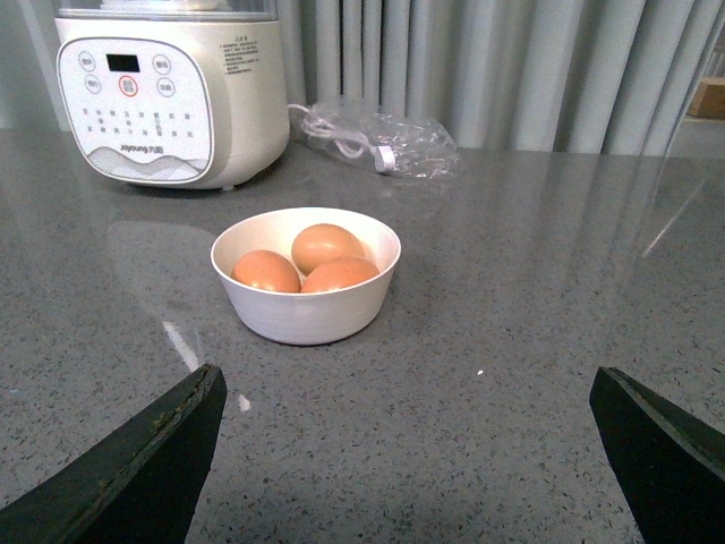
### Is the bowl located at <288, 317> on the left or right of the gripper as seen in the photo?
Left.

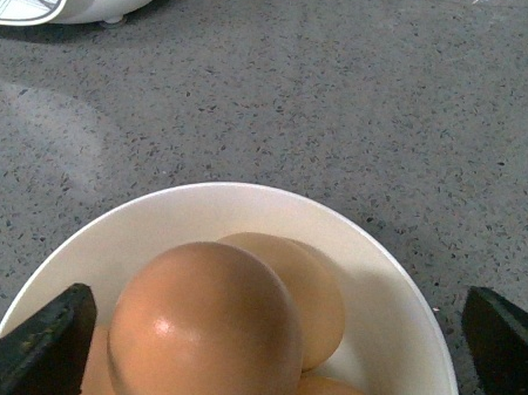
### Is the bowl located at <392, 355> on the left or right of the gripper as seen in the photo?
Right.

